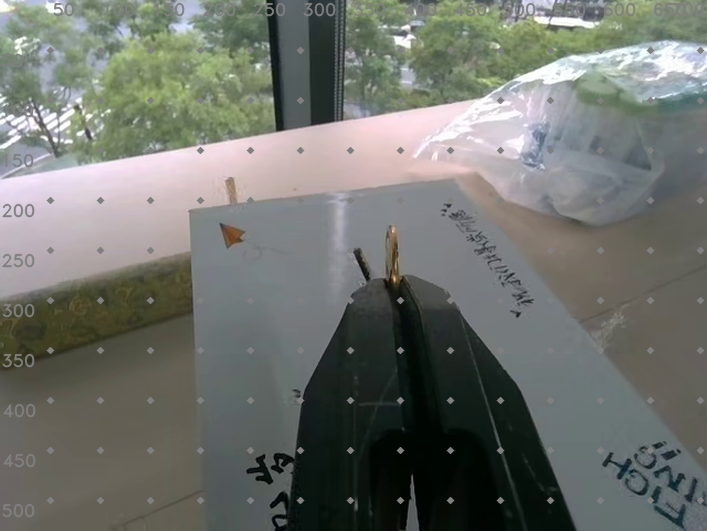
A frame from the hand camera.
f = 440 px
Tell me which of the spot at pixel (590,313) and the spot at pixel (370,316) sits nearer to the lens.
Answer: I'd say the spot at pixel (370,316).
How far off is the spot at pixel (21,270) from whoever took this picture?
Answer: The depth is 351 millimeters.
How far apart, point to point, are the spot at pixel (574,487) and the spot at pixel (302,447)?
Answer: Approximately 87 millimeters.
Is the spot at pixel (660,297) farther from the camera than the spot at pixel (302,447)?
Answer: yes
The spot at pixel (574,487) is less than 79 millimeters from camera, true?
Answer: no
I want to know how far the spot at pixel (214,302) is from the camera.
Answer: Somewhere near 144 millimeters.
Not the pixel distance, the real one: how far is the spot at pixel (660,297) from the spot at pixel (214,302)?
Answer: Just about 374 millimeters.
